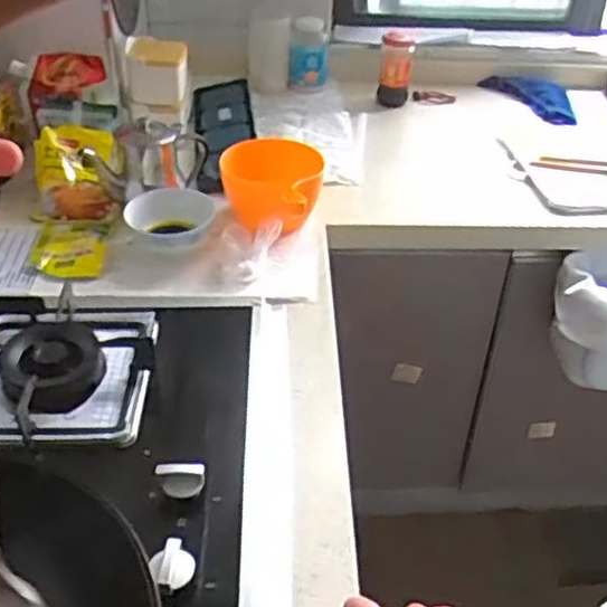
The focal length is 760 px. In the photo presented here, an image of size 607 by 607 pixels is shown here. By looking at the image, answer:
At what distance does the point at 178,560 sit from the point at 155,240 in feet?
1.557

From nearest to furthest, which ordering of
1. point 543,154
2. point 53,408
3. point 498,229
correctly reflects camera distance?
point 53,408, point 498,229, point 543,154

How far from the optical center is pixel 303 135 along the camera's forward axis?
1.377m

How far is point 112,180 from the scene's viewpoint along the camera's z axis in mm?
1098

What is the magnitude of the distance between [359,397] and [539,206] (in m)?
0.517

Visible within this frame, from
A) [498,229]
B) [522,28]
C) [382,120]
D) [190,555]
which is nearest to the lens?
[190,555]

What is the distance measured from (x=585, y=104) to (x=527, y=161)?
34.1 cm

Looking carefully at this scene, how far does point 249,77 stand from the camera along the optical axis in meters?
1.512

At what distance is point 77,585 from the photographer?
1.855 ft

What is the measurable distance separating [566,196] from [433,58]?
18.42 inches

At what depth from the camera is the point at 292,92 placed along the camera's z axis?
5.003 feet

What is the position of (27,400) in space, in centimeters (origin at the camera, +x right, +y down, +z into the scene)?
(-28.2, 9.9, 78.2)

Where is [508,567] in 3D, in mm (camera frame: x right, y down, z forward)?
(468, 604, 1731)

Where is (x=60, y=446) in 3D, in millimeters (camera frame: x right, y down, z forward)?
(-250, 148, 791)

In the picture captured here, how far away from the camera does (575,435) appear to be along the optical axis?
1526 mm

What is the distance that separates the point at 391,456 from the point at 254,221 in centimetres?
68.4

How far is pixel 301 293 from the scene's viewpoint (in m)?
1.014

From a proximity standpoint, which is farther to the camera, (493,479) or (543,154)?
(493,479)

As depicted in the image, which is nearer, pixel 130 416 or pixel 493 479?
pixel 130 416

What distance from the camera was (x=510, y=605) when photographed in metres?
1.693

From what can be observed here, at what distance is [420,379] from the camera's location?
1445 millimetres

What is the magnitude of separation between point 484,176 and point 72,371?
2.569 ft

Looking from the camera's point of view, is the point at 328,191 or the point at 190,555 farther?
the point at 328,191
